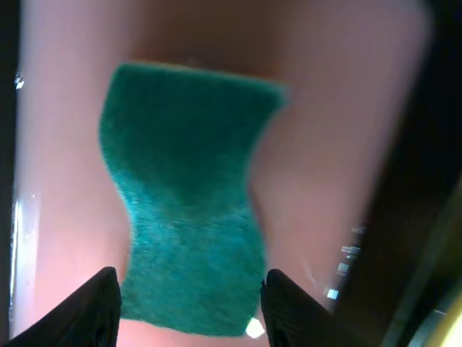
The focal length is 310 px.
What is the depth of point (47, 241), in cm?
16.9
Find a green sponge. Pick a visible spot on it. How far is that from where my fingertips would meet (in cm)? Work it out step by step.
Where the fingertips would meet: pixel (188, 284), depth ≈ 9.5 cm
Green sponge: pixel (185, 119), depth ≈ 11.9 cm
Forward = object depth - fingertip depth = 11.9 - 9.5 = 2.4 cm
Right of the fingertips ≈ -0.1 cm
Down from the fingertips ≈ -5.4 cm
Straight-line distance = √(forward² + right² + down²) = √(2.4² + (-0.1)² + (-5.4)²) = 5.9 cm
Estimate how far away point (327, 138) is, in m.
0.142
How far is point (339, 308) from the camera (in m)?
0.160
